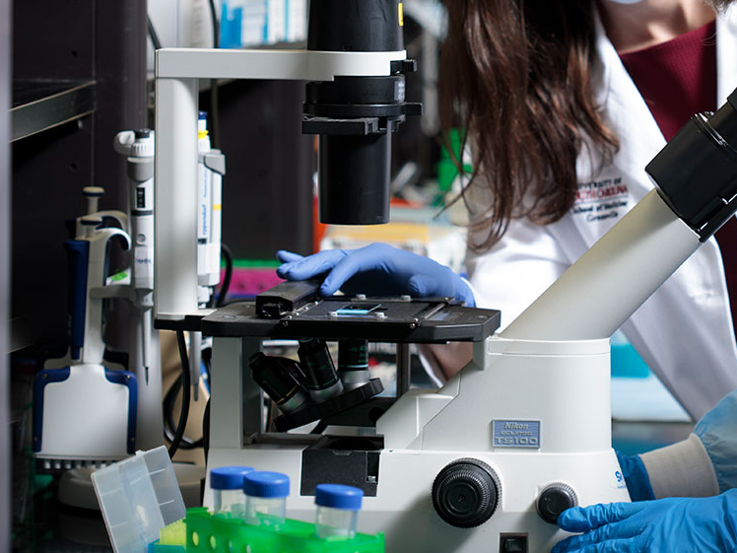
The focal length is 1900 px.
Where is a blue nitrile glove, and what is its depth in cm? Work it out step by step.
Location: (376, 272)
Endpoints: (279, 259), (466, 283)
Apparent size = √((466 - 279)² + (283 - 259)²) = 189 px
Real size ≈ 14.3 cm
Depth = focal length · real size / apparent size = 1900 · 14.3 / 189 = 143.8 cm
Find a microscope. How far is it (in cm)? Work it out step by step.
Location: (510, 379)
Endpoints: (161, 179), (608, 392)
Apparent size = √((608 - 161)² + (392 - 179)²) = 495 px
Real size ≈ 34.4 cm
Depth = focal length · real size / apparent size = 1900 · 34.4 / 495 = 132.0 cm
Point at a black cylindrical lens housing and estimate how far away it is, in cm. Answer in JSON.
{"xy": [357, 99], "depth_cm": 130.0}
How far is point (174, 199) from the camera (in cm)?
137.4
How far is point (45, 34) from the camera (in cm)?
156.0
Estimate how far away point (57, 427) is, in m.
1.421
